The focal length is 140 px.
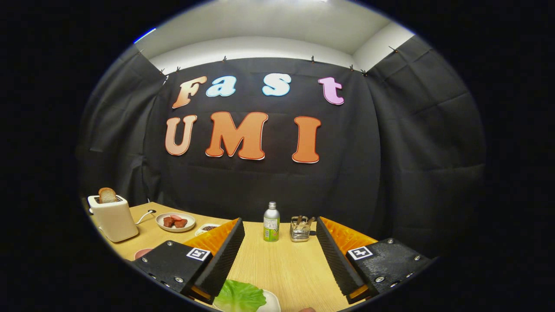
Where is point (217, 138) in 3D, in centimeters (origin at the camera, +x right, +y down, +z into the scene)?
(-39.4, -16.4, 80.8)

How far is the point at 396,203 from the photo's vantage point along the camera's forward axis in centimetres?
61.5

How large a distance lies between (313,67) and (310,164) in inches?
35.42

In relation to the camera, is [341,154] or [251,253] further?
[341,154]

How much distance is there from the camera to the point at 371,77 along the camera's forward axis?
826mm

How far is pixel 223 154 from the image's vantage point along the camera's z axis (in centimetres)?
80.6

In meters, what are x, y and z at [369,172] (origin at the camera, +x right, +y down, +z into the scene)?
(0.569, 0.083, 0.798)

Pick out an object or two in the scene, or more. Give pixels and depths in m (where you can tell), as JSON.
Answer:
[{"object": "green-labelled bottle", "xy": [272, 222], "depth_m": 0.477}, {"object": "white toaster", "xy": [112, 217]}, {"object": "white plate", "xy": [174, 222], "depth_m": 0.462}, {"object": "white tray", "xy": [271, 301]}, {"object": "leafy greens", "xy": [239, 297]}, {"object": "small wire basket", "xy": [300, 229]}]

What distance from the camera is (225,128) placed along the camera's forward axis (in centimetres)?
81.2

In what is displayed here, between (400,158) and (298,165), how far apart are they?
65.0 centimetres

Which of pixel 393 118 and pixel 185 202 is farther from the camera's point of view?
pixel 185 202

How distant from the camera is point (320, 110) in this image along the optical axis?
33.16 inches

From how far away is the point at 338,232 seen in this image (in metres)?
0.102

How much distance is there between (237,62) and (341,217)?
1.561m

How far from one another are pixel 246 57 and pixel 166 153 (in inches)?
46.28

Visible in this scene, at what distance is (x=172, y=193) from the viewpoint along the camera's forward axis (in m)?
0.810

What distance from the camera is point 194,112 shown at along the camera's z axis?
829mm
